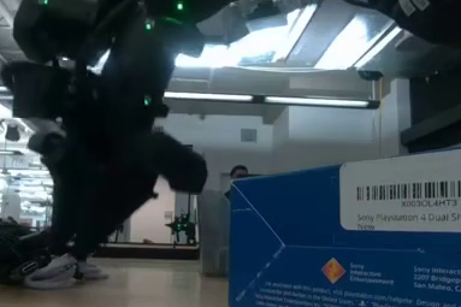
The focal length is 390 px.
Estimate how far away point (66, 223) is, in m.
0.333
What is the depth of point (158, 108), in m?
0.332
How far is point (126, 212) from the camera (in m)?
0.311
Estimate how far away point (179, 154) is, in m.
0.261
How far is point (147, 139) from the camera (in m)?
0.247
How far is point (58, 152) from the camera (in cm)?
33.7
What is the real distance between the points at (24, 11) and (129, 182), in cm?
16.7
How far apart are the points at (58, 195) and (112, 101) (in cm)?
9.4
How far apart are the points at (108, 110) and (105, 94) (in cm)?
1.3
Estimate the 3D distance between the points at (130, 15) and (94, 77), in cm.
9.2
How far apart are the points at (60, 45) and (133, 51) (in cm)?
6.4
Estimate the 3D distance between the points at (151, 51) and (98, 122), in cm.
7.6
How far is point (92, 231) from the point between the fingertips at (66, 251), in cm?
3.4
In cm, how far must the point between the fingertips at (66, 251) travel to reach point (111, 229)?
4.2
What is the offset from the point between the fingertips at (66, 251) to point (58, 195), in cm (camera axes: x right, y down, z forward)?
-1.1, -4.5, 1.3
